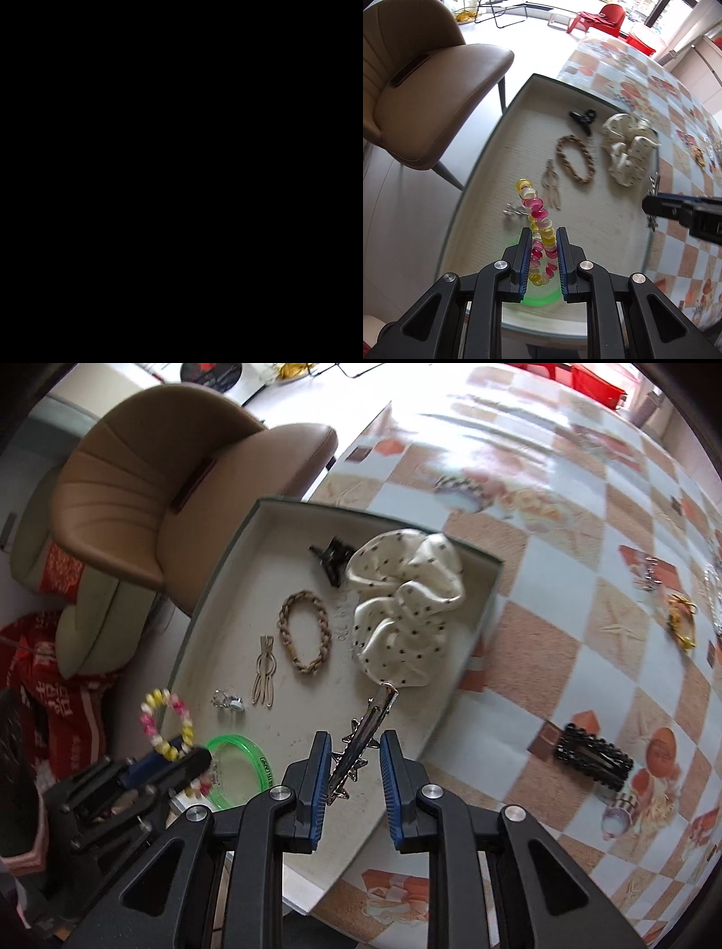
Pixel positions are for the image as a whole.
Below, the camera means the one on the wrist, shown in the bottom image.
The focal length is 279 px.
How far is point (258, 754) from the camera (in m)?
0.206
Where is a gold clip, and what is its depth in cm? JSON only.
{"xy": [265, 672], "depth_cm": 21.5}
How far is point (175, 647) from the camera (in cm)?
106.6
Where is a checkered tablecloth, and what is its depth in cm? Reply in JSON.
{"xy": [587, 633], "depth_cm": 14.9}
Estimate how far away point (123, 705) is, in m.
1.201
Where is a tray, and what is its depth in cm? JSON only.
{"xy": [217, 575], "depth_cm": 21.2}
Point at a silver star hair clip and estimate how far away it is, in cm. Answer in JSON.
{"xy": [362, 729], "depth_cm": 12.4}
